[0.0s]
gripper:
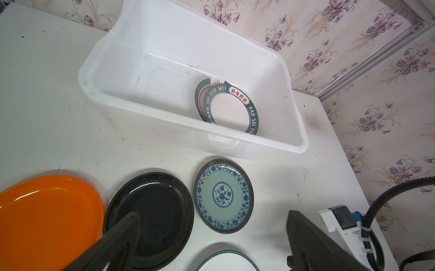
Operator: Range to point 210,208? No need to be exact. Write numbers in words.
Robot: thirty-three centimetres
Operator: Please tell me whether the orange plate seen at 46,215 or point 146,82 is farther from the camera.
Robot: point 146,82
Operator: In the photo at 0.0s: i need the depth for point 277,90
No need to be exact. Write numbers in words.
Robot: forty-four centimetres
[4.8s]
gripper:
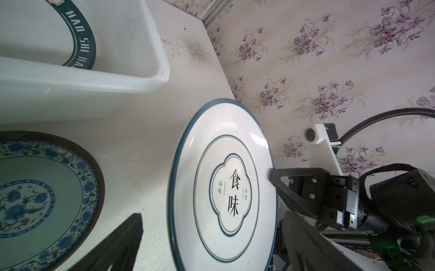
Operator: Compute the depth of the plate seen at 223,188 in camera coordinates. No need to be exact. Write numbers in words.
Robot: seventeen centimetres
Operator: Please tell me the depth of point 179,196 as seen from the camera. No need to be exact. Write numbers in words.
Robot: eleven centimetres
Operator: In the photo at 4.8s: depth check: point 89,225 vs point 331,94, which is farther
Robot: point 331,94
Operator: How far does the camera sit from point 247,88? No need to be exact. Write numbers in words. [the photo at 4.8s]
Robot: seventy centimetres
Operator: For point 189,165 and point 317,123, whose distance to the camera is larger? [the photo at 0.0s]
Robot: point 317,123
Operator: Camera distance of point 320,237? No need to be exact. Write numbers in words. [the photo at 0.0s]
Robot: seven centimetres
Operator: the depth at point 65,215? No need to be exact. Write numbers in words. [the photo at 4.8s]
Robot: nineteen centimetres
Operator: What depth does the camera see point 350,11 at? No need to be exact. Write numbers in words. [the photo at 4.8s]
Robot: forty-seven centimetres
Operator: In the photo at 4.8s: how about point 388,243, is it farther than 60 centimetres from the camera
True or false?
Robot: false
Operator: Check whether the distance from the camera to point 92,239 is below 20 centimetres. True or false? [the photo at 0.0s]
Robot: false
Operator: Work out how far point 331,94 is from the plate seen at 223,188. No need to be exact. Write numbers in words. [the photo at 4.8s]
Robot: fifty-nine centimetres
